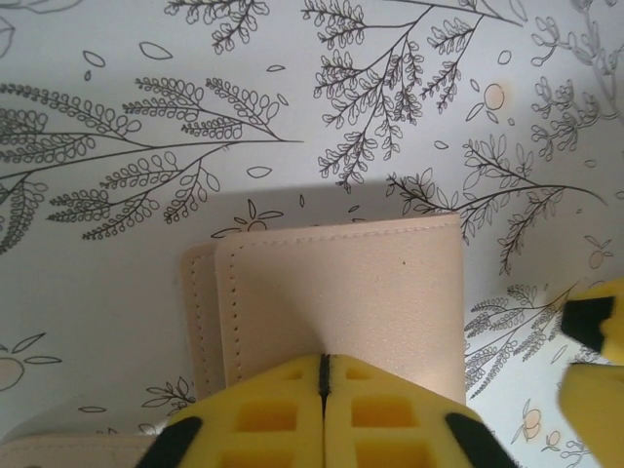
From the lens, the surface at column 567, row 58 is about 141 mm away.
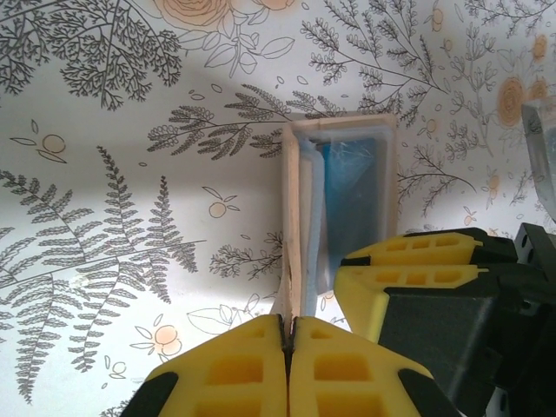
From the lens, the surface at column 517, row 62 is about 268 mm away.
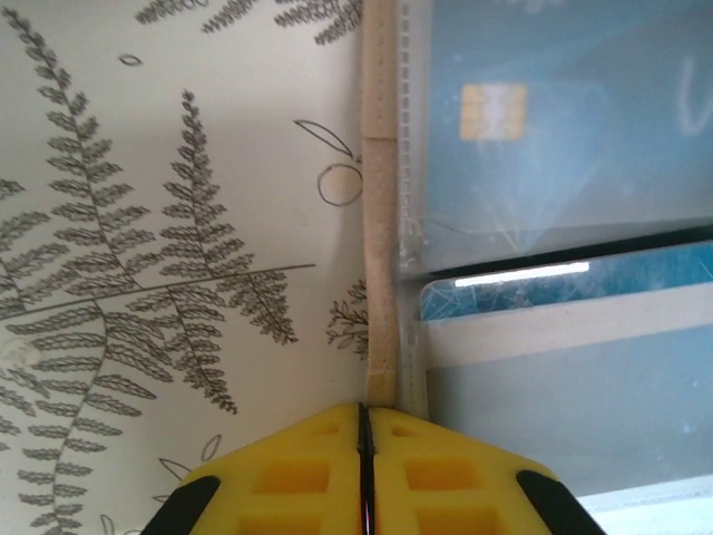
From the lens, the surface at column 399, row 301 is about 87 mm away.
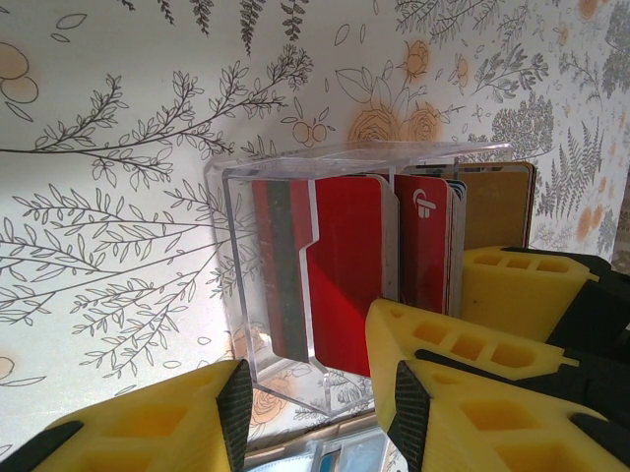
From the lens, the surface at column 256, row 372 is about 186 mm away.
